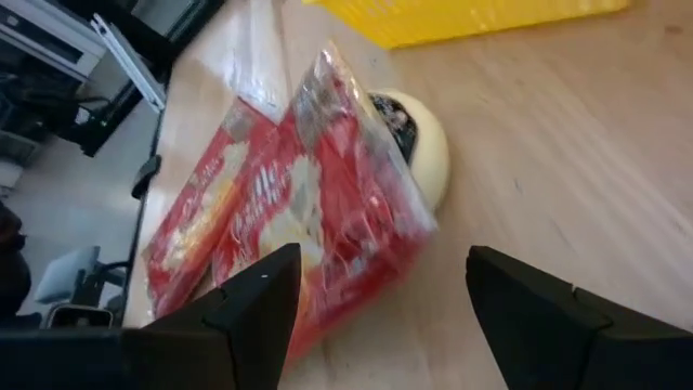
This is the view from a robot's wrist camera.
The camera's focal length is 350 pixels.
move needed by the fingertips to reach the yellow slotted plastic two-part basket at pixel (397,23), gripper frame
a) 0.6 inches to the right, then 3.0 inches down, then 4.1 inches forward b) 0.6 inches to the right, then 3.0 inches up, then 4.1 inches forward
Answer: b
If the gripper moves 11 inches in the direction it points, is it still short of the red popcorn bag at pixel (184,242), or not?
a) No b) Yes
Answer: a
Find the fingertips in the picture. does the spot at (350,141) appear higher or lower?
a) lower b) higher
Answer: b
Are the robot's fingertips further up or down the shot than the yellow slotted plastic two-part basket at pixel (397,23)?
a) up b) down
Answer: b
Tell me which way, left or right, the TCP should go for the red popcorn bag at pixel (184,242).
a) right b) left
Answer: b
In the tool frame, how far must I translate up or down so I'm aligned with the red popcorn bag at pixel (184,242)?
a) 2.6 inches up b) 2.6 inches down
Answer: b
